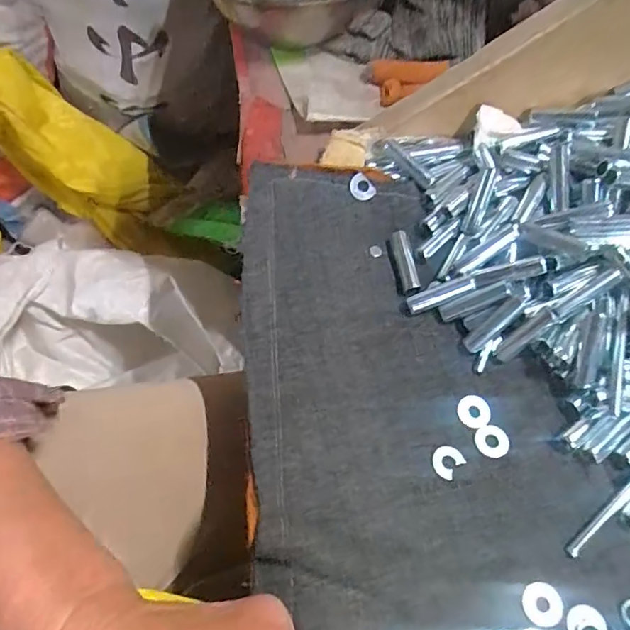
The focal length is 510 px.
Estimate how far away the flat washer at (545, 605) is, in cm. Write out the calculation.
Edges: (542, 582), (542, 628)
Actual span ≈ 2.3 cm
Span in pixels = 628 - 582 = 46 px
Depth = focal length * actual span / span in pixels = 510 * 2.3 / 46 = 25.5 cm
